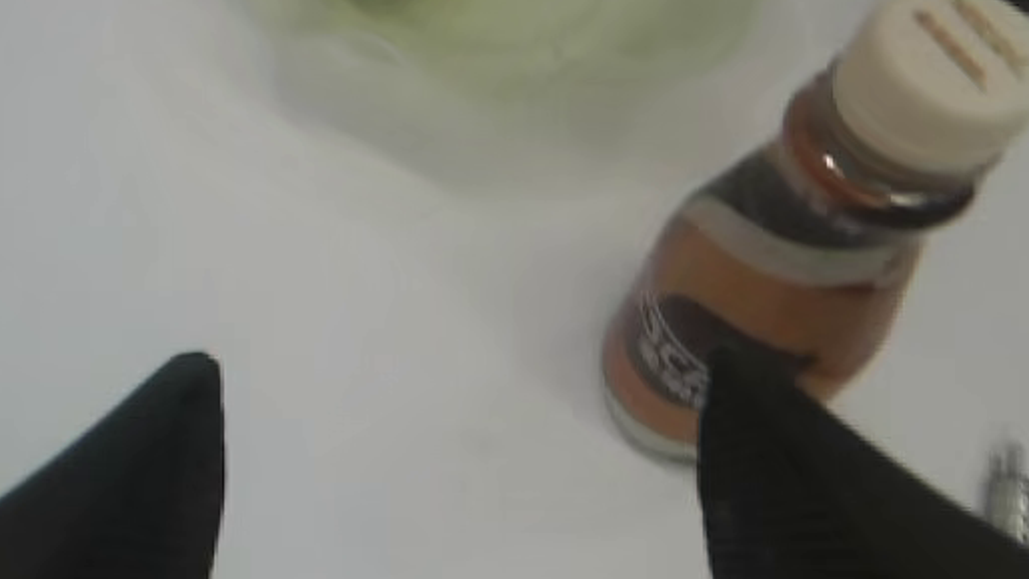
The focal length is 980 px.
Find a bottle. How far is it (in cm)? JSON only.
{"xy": [783, 263], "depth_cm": 20.3}
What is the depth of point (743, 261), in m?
0.210
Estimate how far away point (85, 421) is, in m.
0.286
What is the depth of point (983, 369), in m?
0.313
